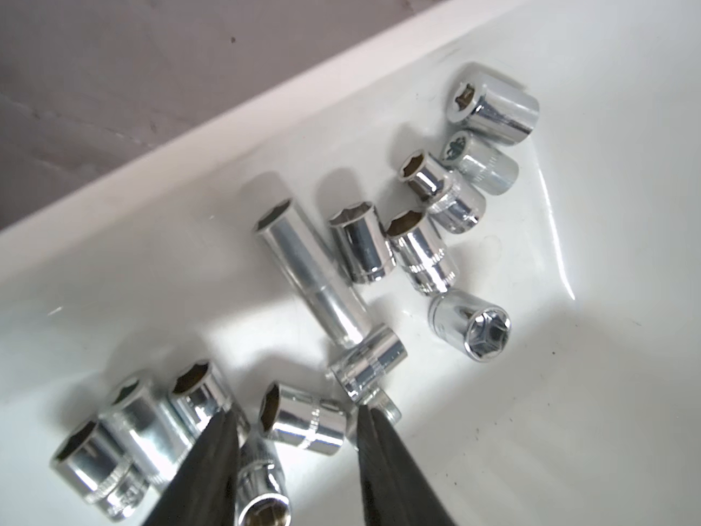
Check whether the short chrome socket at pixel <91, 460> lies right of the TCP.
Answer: Nope
